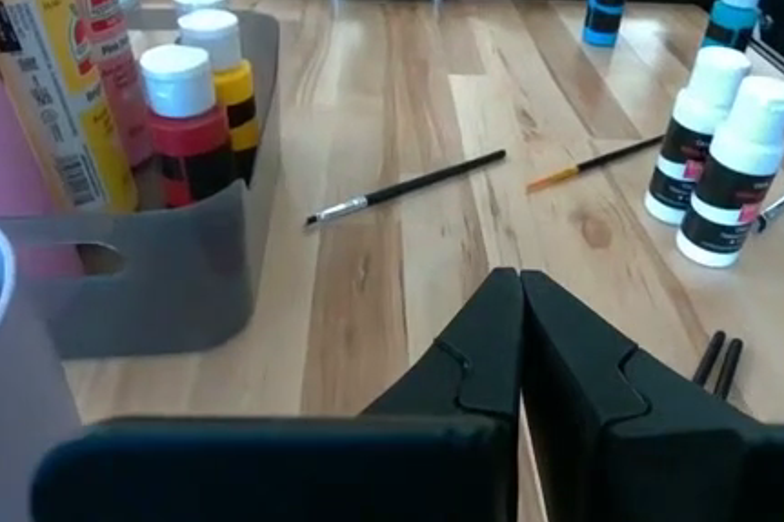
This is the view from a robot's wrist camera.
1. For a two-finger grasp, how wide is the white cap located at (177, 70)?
It's about 2.5 centimetres across.
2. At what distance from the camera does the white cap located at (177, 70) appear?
Its depth is about 23.4 centimetres.
